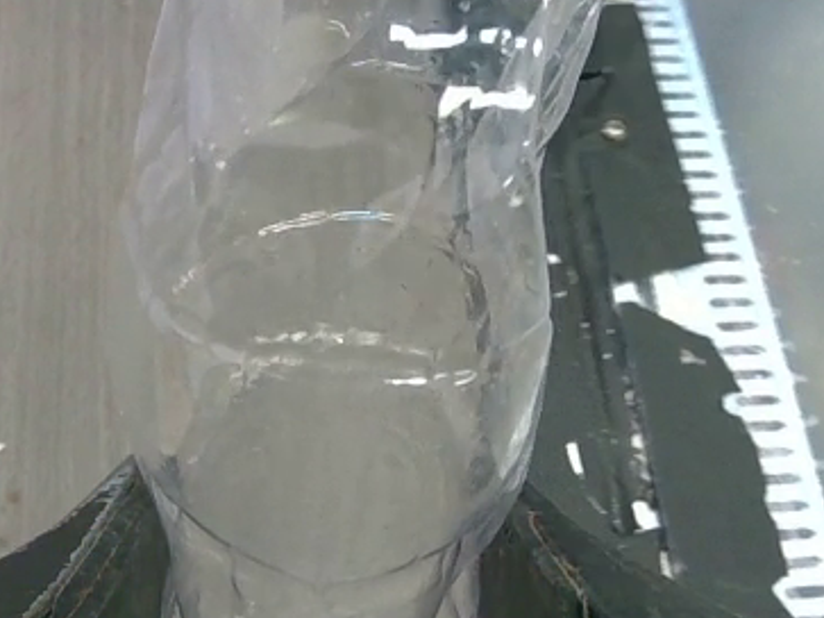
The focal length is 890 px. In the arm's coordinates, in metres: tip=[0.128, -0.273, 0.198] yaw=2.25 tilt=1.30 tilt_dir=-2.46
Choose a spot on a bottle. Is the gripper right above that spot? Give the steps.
Bottle: at (314, 219)
Spot straight below the gripper: (324, 479)
Offset right in the image ≈ -0.002 m
Offset up in the image ≈ 0.013 m
Image right, in the arm's axes = (cos(yaw), sin(yaw)) = (cos(2.25), sin(2.25)) = (-0.628, 0.778)
Image up, in the arm's axes = (-sin(yaw), cos(yaw)) = (-0.778, -0.628)
Move = offset right * image right + offset up * image up = -0.002 * (-0.628, 0.778) + 0.013 * (-0.778, -0.628) = (-0.009, -0.010) m
Target = tip + move = (0.128, -0.273) + (-0.009, -0.010) = (0.119, -0.283) m
Distance to move = sqrt((-0.009)^2 + (-0.010)^2) = 0.013 m
Lined up (within 0.02 m)? 0.013 < 0.02, so yes
